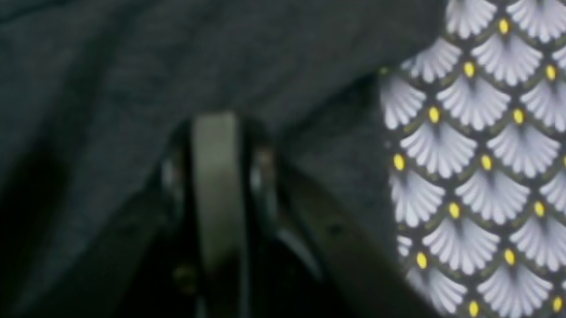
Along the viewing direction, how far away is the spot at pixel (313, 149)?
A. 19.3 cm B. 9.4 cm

A.

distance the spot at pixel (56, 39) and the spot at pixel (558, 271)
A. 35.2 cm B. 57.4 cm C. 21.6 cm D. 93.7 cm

C.

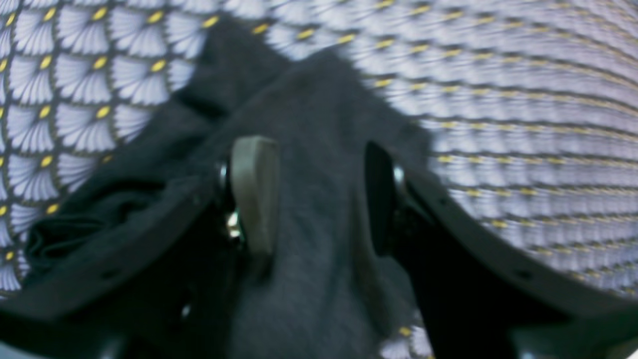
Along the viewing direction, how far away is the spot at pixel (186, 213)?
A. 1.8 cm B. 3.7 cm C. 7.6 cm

C.

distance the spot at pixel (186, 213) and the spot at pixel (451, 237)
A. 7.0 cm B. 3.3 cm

A.

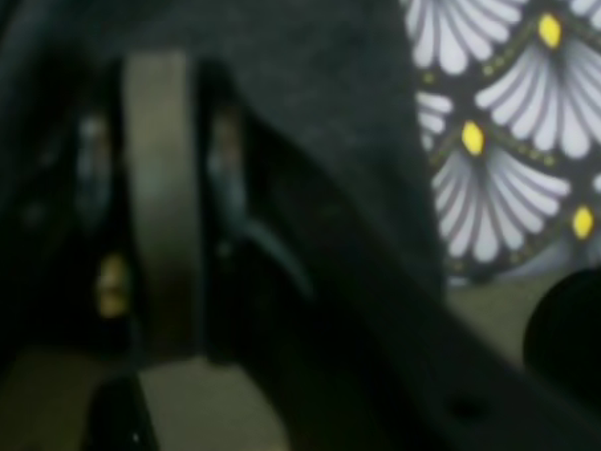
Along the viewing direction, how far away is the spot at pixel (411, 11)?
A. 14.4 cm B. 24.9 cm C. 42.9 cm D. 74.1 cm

A.

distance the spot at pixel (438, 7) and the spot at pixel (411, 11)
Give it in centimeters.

0.5 cm

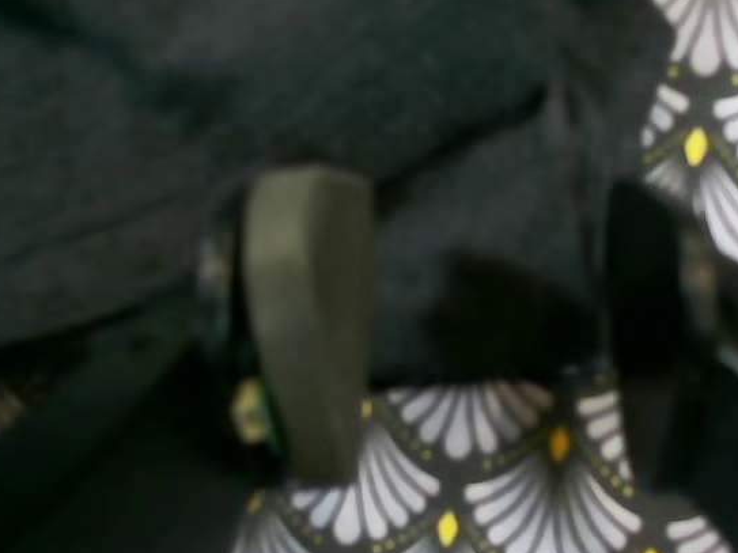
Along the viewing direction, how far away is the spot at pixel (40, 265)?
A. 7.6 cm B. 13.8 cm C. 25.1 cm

B.

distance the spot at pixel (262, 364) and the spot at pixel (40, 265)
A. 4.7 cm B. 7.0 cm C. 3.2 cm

B.

